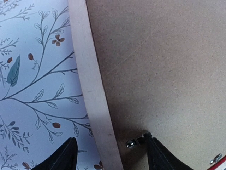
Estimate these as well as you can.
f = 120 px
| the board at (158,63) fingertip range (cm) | 8 |
